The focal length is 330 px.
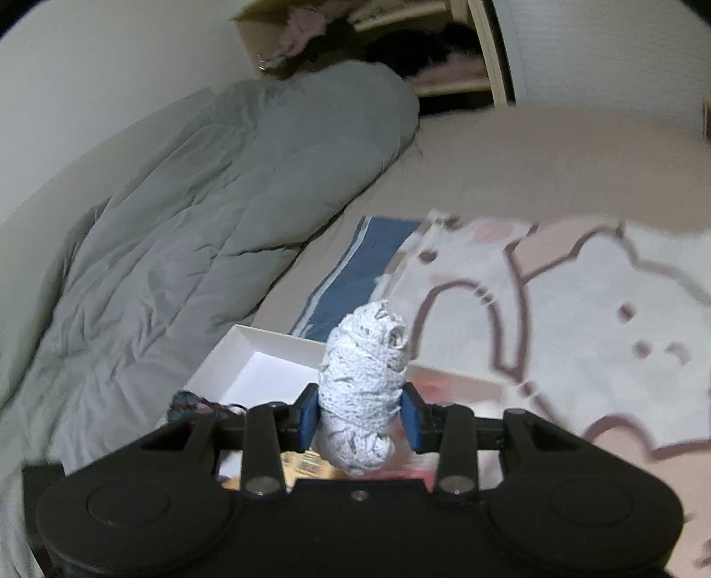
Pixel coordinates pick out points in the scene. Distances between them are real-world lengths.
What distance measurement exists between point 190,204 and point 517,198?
0.603 metres

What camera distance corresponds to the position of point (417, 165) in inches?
25.58

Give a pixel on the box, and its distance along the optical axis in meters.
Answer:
(266, 351), 0.383 meters

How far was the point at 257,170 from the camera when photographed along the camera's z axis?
0.589 m

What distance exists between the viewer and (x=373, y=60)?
93.3 cm

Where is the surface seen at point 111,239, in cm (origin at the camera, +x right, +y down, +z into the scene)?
(-49.1, -13.5, 49.8)

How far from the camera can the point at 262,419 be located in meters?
0.086

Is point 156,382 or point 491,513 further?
point 156,382

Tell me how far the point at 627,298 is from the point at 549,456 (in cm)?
31.0

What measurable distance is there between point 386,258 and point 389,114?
0.492 metres

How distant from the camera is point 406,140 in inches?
28.65

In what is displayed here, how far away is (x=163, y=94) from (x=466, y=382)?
1.069m

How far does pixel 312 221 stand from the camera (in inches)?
21.36

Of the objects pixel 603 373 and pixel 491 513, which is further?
pixel 603 373

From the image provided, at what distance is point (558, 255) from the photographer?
0.336 m

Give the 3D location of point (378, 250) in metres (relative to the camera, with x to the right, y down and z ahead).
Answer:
(0.021, -0.082, 0.462)

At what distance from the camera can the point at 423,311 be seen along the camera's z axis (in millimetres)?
349
